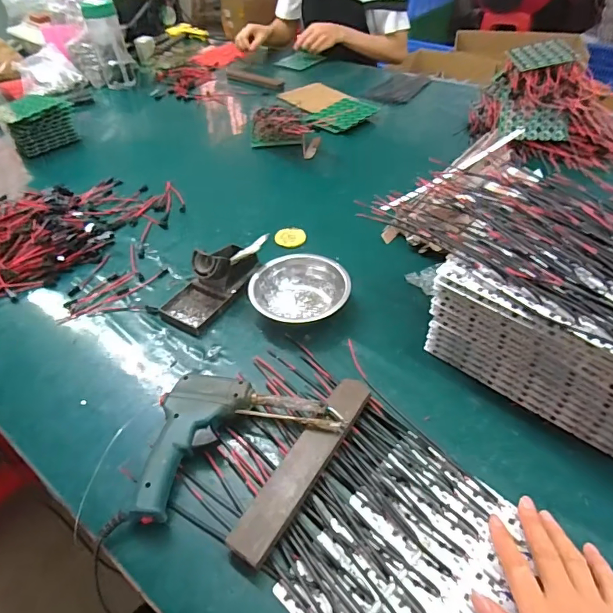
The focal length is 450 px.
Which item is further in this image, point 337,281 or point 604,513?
point 337,281

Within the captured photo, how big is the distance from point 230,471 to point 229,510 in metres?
0.036

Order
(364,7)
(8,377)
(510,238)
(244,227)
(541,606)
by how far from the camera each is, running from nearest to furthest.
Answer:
(541,606) < (510,238) < (8,377) < (244,227) < (364,7)

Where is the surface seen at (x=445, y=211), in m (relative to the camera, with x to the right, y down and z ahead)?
(0.163, -0.112, 0.522)

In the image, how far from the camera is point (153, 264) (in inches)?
26.48

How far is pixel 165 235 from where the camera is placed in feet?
2.392

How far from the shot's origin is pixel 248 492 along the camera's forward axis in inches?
16.64

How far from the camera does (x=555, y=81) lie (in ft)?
2.633

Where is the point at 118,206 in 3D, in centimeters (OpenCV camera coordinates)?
(-32.9, -17.4, 78.1)

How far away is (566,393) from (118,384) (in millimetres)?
483

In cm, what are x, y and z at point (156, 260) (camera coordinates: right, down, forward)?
(-22.8, -6.9, 68.0)

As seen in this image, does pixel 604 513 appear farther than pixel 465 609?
Yes

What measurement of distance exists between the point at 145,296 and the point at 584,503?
562mm

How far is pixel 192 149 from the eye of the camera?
37.49 inches

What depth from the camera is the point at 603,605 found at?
1.069 ft

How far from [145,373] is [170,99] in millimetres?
881

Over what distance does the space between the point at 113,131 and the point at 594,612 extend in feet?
4.718

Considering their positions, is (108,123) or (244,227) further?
(108,123)

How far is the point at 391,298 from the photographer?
607mm

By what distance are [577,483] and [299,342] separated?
321 millimetres

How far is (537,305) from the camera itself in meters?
0.411

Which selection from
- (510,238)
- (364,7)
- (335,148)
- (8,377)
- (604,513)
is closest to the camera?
(604,513)

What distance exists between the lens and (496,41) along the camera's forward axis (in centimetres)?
196.9
